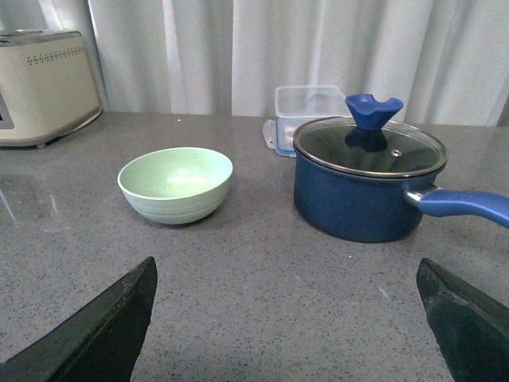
Estimate how far the green bowl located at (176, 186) sits to the left or right of the gripper tips. [centimetres]
Looks like 11.7 centimeters to the left.
How far should the end effector advance along its axis to be level with the green bowl in centimetres?
It's 30.5 centimeters.
